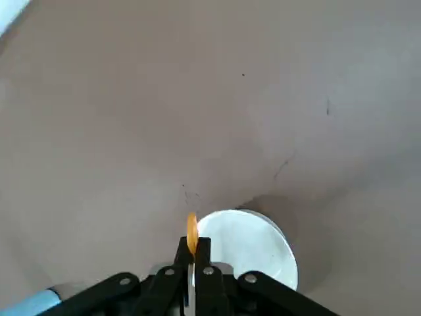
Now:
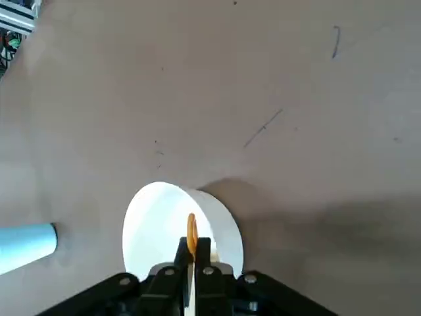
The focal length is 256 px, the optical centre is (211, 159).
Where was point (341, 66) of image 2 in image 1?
[333, 120]
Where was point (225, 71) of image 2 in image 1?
[244, 125]
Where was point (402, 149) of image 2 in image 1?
[379, 166]
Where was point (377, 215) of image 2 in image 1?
[373, 207]
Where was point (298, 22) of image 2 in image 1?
[298, 91]
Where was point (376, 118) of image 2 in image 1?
[361, 150]
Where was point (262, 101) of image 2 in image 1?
[280, 145]
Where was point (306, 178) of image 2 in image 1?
[324, 193]
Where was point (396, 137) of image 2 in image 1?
[375, 160]
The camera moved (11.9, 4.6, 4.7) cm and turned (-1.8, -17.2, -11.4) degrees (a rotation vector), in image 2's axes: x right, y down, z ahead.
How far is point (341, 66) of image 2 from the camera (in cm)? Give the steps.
In image 1: (333, 120)
Lens distortion: small
Corrected for the turn = (333, 120) rotated by (1.8, 17.2, 11.4) degrees = (456, 141)
Parallax in x = 456 - 341 = 115 px
Pixels from centre = 456 - 211 = 245 px
Depth = (focal length · move right - pixels from centre · move ahead) / parallax = (256 · 11.9 - 245 · 4.7) / 115 = (3046.4 - 1151.5) / 115 = 1894.9 / 115 = 16.5 cm
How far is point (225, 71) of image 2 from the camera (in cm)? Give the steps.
In image 1: (244, 125)
Lens distortion: small
Corrected for the turn = (244, 125) rotated by (1.8, 17.2, 11.4) degrees = (336, 129)
Parallax in x = 336 - 225 = 111 px
Pixels from centre = 336 - 211 = 125 px
Depth = (focal length · move right - pixels from centre · move ahead) / parallax = (256 · 11.9 - 125 · 4.7) / 111 = (3046.4 - 587.5) / 111 = 2458.9 / 111 = 22.2 cm
